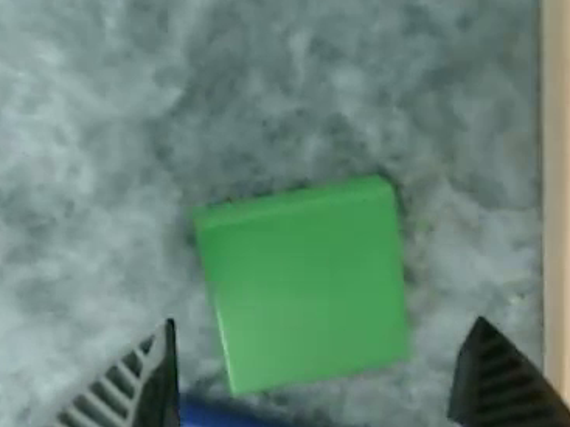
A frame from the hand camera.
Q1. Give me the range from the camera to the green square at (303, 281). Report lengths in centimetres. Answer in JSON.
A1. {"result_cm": 12.6}

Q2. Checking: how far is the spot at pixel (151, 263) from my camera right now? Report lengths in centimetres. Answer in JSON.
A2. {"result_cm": 13.4}

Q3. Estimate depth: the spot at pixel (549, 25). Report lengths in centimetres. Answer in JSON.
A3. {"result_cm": 12.2}

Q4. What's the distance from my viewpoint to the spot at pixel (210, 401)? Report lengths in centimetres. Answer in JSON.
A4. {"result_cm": 14.3}

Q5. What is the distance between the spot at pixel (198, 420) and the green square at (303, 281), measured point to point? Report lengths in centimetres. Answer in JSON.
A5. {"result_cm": 3.7}

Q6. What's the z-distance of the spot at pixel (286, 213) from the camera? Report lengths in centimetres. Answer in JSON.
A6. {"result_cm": 12.2}

